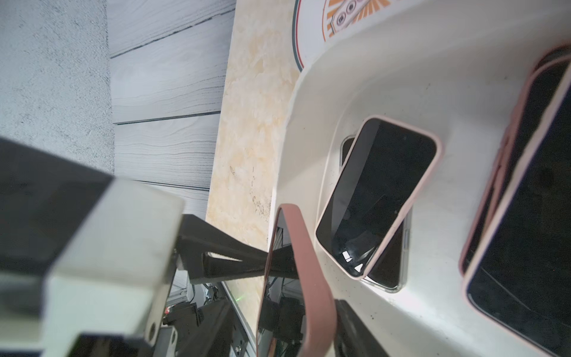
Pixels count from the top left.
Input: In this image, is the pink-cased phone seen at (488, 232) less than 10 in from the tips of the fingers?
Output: Yes
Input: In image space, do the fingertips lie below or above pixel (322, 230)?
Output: Below
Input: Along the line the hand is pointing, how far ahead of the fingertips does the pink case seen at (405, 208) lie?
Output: 9 cm
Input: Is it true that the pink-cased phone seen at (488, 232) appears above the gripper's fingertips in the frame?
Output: Yes
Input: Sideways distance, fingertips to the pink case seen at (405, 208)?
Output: Right 11 cm
